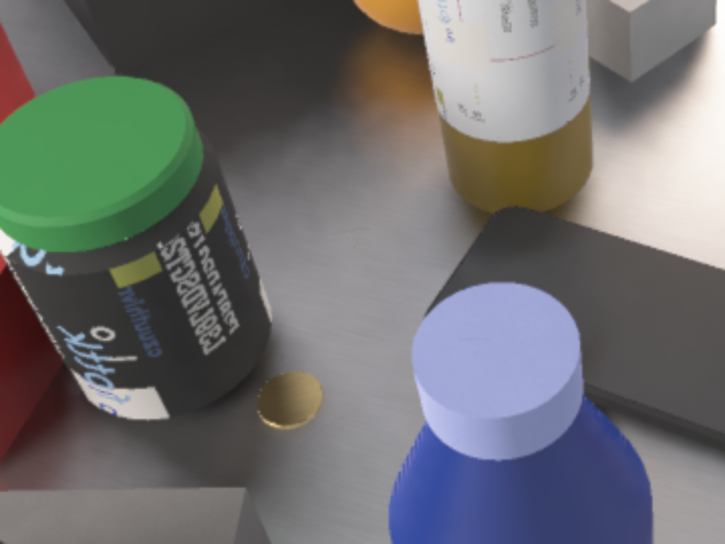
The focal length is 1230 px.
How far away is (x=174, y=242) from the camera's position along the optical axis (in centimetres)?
38.6

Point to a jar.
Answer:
[125,244]

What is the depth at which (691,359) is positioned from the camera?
411mm

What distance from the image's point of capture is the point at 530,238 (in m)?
0.460

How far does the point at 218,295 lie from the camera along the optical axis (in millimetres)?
413

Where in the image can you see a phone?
(677, 335)

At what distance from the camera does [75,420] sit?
1.486 ft
